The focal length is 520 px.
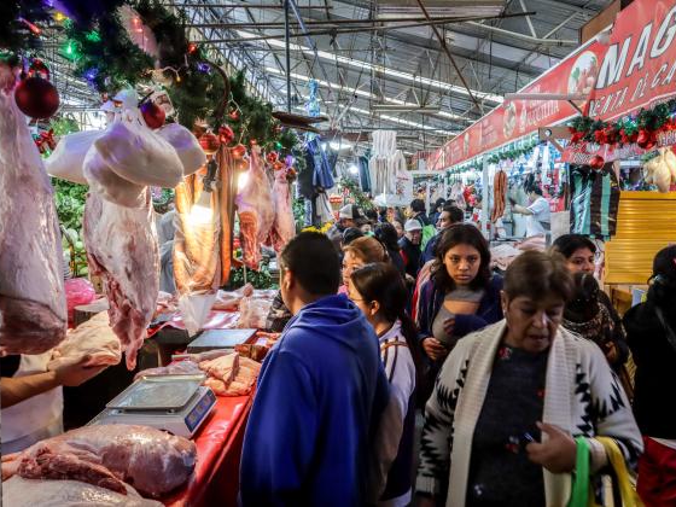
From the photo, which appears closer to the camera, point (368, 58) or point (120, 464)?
point (120, 464)

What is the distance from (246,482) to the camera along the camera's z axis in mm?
1696

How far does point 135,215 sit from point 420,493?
149 cm

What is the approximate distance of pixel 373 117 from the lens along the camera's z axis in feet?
73.3

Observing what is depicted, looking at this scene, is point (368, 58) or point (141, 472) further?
point (368, 58)

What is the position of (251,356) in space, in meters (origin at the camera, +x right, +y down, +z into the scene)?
(-0.57, 0.69, 3.47)

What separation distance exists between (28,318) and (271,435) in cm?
81

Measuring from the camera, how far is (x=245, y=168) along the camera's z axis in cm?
368

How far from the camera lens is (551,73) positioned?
645 cm

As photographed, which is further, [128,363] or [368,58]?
[368,58]

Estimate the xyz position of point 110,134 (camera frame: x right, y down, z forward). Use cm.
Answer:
(-72, -38, 166)

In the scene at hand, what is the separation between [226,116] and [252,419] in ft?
6.80

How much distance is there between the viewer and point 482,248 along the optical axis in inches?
130

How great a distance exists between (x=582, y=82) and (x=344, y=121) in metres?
21.1

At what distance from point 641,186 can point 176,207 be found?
820 cm

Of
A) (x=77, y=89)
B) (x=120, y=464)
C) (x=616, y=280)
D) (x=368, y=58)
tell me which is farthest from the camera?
(x=77, y=89)

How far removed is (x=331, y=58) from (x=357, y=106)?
732 cm

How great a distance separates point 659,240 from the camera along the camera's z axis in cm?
577

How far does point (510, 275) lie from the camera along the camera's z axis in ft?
6.28

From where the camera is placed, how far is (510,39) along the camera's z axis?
449 inches

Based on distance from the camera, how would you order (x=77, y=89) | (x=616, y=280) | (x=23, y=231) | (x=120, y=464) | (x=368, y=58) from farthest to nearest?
(x=77, y=89) > (x=368, y=58) > (x=616, y=280) > (x=120, y=464) > (x=23, y=231)

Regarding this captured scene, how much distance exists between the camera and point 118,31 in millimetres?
1687

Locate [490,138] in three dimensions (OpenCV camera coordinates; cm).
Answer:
(286, -216, 969)
